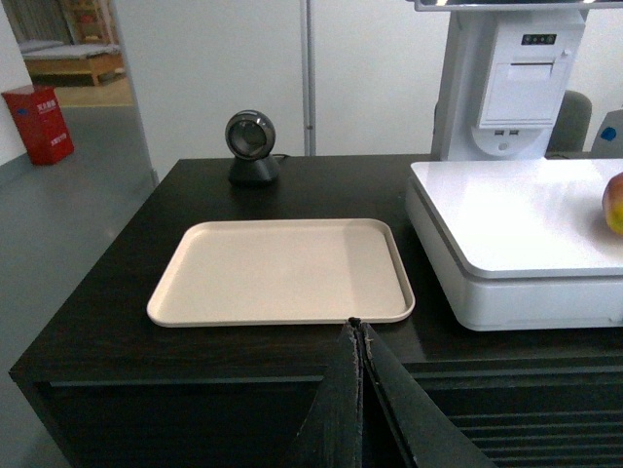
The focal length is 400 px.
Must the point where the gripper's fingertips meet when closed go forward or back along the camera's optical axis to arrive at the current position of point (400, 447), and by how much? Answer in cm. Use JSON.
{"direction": "back", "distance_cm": 3.6}

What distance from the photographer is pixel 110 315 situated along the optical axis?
0.443 metres

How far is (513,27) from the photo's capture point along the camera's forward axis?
53.4 centimetres

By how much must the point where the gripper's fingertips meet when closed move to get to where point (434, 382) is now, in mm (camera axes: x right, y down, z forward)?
(103, 115, 286)

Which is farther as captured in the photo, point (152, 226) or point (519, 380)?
point (152, 226)

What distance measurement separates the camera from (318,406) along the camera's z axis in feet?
0.231

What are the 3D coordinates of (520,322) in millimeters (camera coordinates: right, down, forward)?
(194, 78, 382)

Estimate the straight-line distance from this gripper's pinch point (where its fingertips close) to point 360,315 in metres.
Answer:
0.329

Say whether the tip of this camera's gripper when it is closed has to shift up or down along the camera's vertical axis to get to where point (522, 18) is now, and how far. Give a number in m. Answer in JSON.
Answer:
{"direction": "up", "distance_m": 0.329}

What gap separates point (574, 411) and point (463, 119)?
43.9 centimetres

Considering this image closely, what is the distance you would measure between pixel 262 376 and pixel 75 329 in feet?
0.715

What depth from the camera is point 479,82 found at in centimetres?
58.3

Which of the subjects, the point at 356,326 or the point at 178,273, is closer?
the point at 356,326

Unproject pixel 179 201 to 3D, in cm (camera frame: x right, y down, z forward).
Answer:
(-24.9, -7.3, 68.7)

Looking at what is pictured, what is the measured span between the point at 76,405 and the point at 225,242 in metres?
0.264

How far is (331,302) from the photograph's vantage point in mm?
451

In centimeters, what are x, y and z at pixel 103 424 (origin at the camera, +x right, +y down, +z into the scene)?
(-23.3, 19.4, 41.4)

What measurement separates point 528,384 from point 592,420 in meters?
0.105

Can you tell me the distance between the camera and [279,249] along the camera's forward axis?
1.806 ft

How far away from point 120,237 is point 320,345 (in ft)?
1.221

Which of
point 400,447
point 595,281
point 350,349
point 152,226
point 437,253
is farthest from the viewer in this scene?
point 152,226

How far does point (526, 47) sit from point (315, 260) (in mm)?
420

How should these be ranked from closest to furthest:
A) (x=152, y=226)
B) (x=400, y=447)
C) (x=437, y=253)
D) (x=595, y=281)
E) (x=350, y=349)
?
(x=400, y=447) → (x=350, y=349) → (x=595, y=281) → (x=437, y=253) → (x=152, y=226)

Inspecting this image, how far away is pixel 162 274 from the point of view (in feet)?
1.667

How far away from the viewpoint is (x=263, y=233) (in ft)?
1.931

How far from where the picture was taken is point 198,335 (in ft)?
1.361
